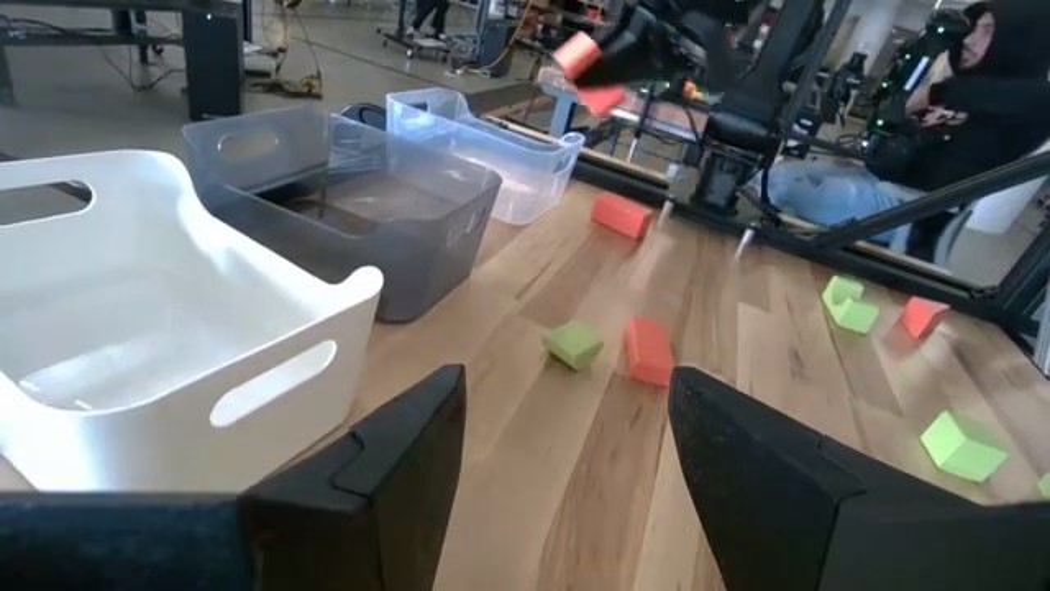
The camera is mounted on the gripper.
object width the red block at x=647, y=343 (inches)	1.3
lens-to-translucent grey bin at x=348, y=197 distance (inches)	19.9
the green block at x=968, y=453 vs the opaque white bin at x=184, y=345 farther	green block
